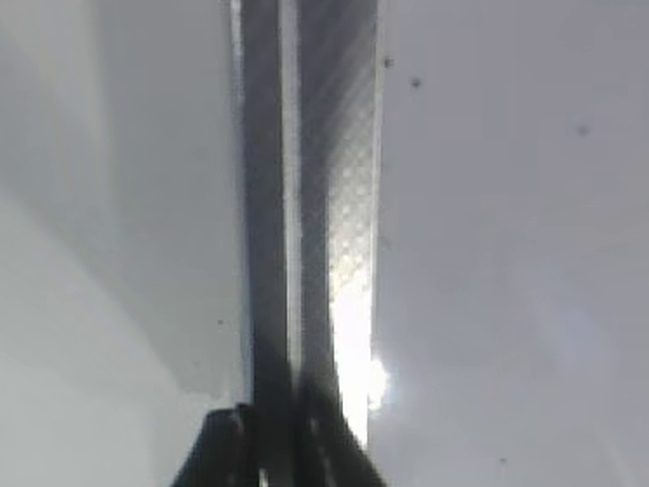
The distance from the camera to the surface at [232, 160] is 11.5 cm.
The range from the camera to the surface at [256, 454] is 10.5 cm.
From where the picture was taken, the surface at [53, 296] is about 12.4 cm away.
From the lens, the surface at [449, 96] is about 10.9 cm away.
The Euclidean distance from the surface at [449, 96] to the surface at [232, 160] measures 3.0 cm.
The depth of the surface at [463, 303] is 12.2 cm.
